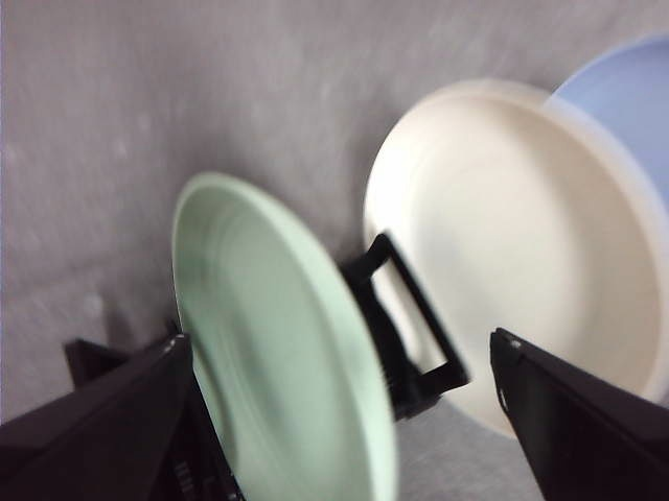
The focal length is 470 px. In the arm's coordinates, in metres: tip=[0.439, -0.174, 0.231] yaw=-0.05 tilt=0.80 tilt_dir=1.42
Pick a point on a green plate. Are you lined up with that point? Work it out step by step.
Green plate: at (282, 344)
Where the gripper would land if lowered straight down: (326, 387)
Error right in the image ≈ -0.020 m
Error up in the image ≈ 0.027 m
Image right, in the arm's axes = (cos(yaw), sin(yaw)) = (cos(-0.05), sin(-0.05)) = (0.999, -0.050)
Image up, in the arm's axes = (-sin(yaw), cos(yaw)) = (0.050, 0.999)
Move = error right × image right + error up × image up = -0.020 × (0.999, -0.050) + 0.027 × (0.050, 0.999) = (-0.019, 0.028) m
New position = tip + move = (0.439, -0.174) + (-0.019, 0.028) = (0.420, -0.146) m
Distance to move = √((-0.019)² + 0.028²) = 0.034 m
Lined up (within 0.02 m)? 0.034 ≥ 0.02, so no
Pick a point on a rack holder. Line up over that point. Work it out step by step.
Rack holder: at (391, 353)
Where the gripper would land if lowered straight down: (326, 387)
Error right in the image ≈ 0.053 m
Error up in the image ≈ 0.044 m
Image right, in the arm's axes = (cos(yaw), sin(yaw)) = (cos(-0.05), sin(-0.05)) = (0.999, -0.050)
Image up, in the arm's axes = (-sin(yaw), cos(yaw)) = (0.050, 0.999)
Move = error right × image right + error up × image up = 0.053 × (0.999, -0.050) + 0.044 × (0.050, 0.999) = (0.055, 0.041) m
New position = tip + move = (0.439, -0.174) + (0.055, 0.041) = (0.494, -0.133) m
Distance to move = √(0.055² + 0.041²) = 0.069 m
Lined up already (within 0.02 m)? 0.069 ≥ 0.02, so no
